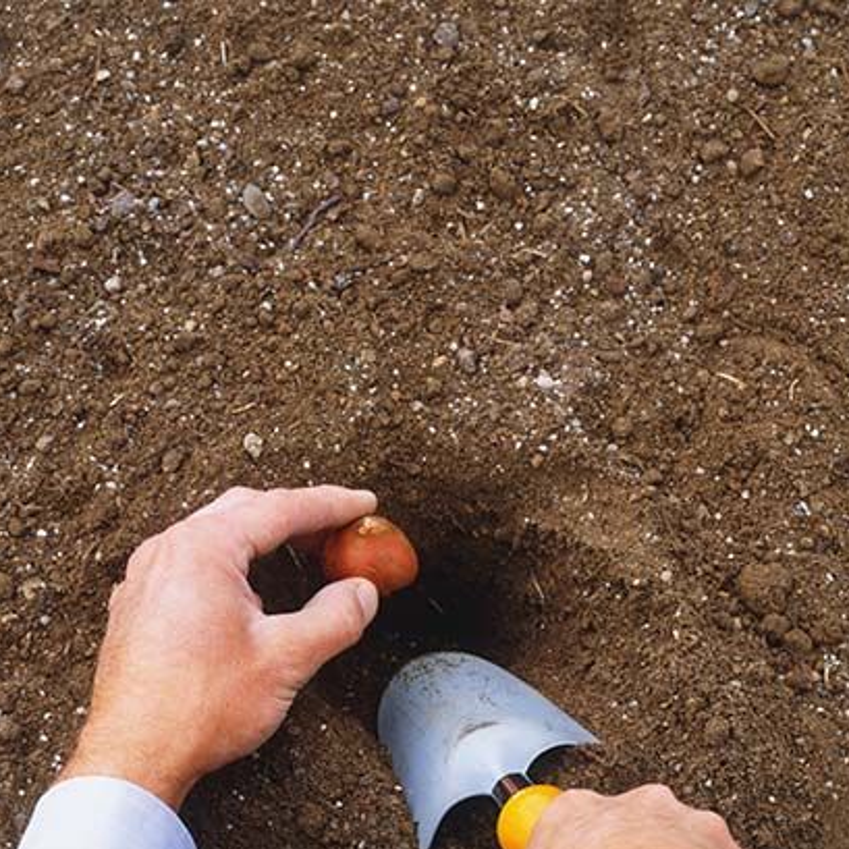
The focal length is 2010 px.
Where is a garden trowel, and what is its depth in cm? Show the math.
Position in the image: (472, 742)
Edge pixels: (393, 681), (551, 800)
Apparent size = sqrt((551 - 393)^2 + (800 - 681)^2) = 198 px
Real size ≈ 10.3 cm
Depth = focal length * real size / apparent size = 2010 * 10.3 / 198 = 104.6 cm
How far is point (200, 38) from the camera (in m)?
1.191
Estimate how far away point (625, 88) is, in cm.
118.2
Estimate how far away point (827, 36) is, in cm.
119.1
